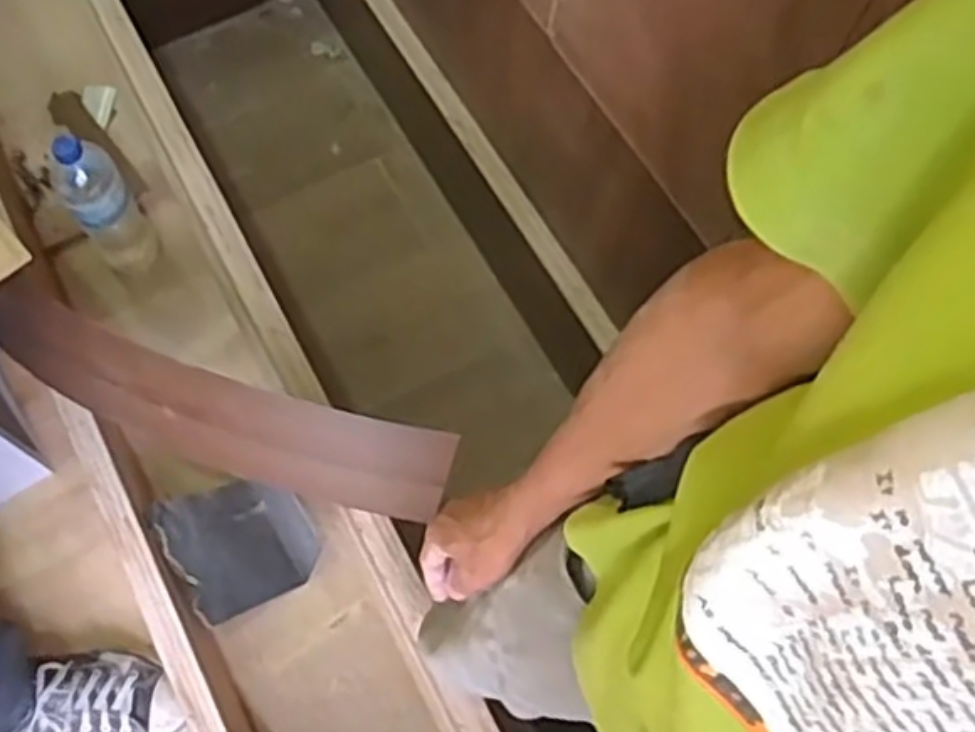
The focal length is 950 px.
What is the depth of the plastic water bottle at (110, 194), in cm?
119.8
